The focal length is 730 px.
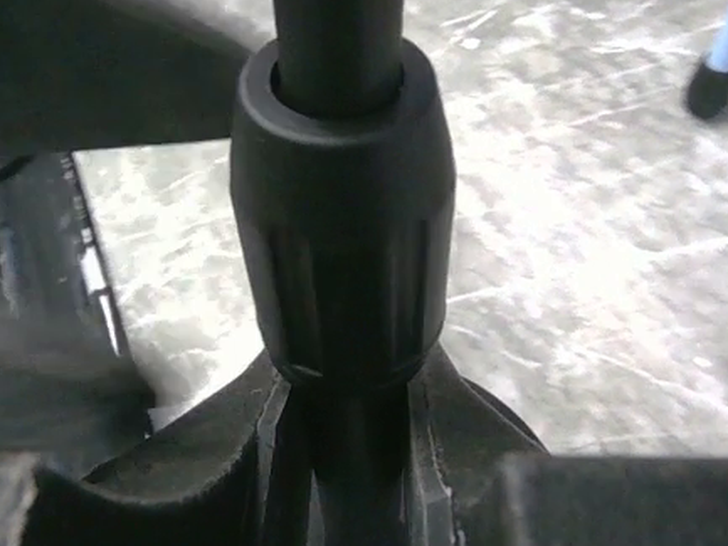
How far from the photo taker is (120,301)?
17.42 inches

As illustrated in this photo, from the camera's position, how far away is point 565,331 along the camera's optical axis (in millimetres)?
319

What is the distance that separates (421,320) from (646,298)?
24.3 centimetres

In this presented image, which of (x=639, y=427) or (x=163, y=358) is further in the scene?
(x=163, y=358)

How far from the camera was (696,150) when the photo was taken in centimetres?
31.7

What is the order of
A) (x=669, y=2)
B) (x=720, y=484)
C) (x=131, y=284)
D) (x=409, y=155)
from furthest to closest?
(x=131, y=284) → (x=669, y=2) → (x=409, y=155) → (x=720, y=484)

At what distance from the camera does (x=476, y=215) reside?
1.164 ft

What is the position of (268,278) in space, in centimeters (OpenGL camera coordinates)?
(-1.1, -0.1, -8.7)

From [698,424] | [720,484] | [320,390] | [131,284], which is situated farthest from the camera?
[131,284]

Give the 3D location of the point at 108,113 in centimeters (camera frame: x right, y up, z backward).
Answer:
(-4.0, 2.5, -11.5)

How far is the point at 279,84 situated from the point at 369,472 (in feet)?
0.224

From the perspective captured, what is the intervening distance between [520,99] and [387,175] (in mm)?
310

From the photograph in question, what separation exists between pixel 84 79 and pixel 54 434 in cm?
5.5

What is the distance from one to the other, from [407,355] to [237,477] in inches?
1.27

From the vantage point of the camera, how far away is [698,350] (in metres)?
0.293

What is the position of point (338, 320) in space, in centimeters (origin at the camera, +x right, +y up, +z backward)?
(-0.3, -0.6, -8.7)

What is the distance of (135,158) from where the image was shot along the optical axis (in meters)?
0.476

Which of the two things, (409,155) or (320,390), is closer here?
(409,155)

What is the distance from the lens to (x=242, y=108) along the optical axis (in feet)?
0.242

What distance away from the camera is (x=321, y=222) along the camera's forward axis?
7.6 centimetres

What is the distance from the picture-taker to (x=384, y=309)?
0.286ft

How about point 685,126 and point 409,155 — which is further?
point 685,126

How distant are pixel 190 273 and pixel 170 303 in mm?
21
